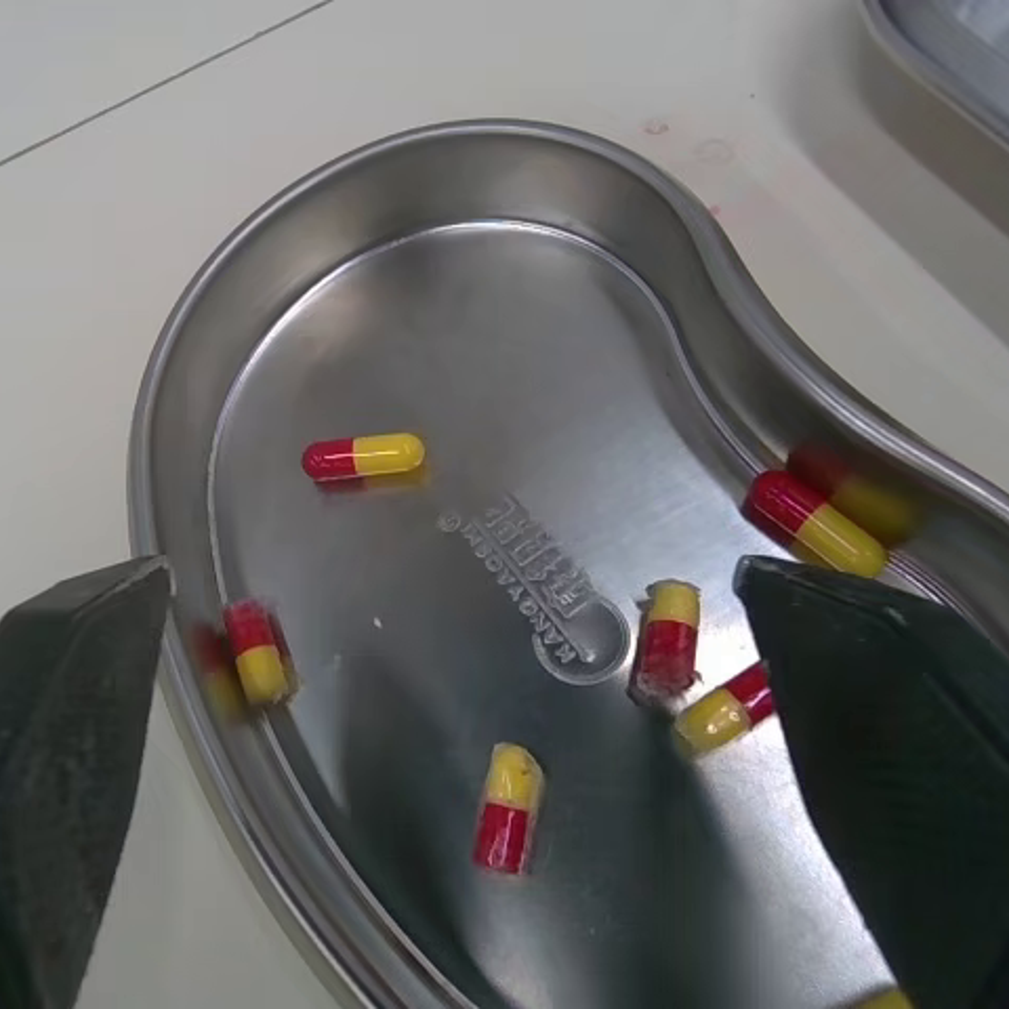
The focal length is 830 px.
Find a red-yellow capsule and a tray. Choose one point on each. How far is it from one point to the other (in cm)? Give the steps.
Red-yellow capsule: pixel (377, 452), depth ≈ 15.2 cm
Tray: pixel (507, 293), depth ≈ 16.5 cm
Gap in the image plane ≈ 4.2 cm
Depth gap = 16.5 − 15.2 = 1.3 cm
Straight-line distance = √(gap in the image plane² + depth gap²) = √(4.2² + 1.3²) = 4.4 cm
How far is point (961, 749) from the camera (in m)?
0.063
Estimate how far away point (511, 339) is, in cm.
16.1
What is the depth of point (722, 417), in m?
0.142
